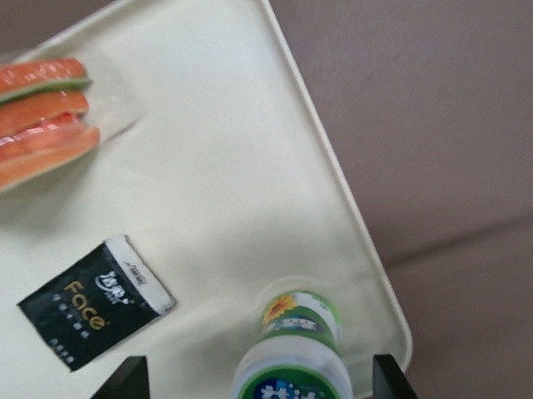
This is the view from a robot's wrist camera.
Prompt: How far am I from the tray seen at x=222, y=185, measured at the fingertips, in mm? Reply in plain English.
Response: The tray lies roughly 112mm from the fingertips.

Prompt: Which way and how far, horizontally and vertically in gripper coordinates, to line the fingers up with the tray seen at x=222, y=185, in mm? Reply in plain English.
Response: Move 30mm to the left and 69mm up.

